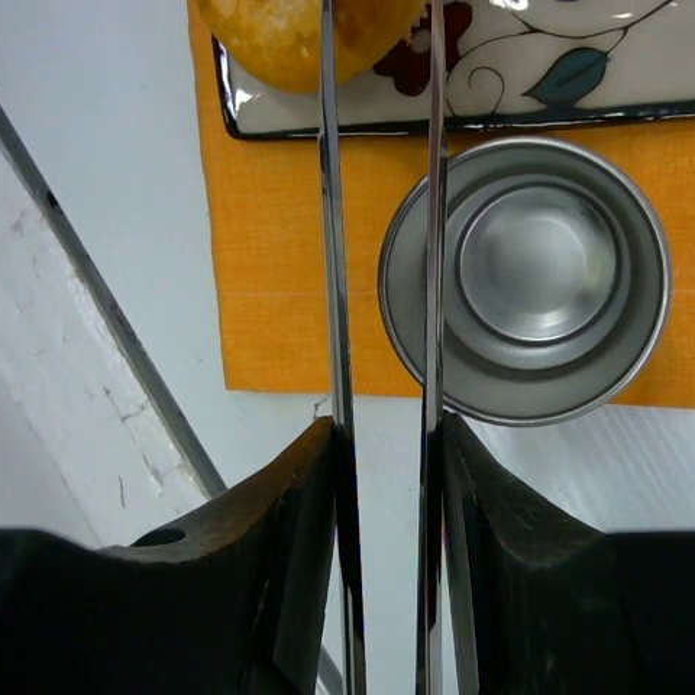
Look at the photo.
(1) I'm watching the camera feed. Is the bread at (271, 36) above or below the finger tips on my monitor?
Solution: In the photo, the bread at (271, 36) is above the finger tips.
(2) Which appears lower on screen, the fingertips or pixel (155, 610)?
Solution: Pixel (155, 610) is lower in the image.
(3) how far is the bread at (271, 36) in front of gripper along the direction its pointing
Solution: To be level with the bread at (271, 36), the gripper must still advance 10.6 centimetres.
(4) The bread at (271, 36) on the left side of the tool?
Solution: Yes
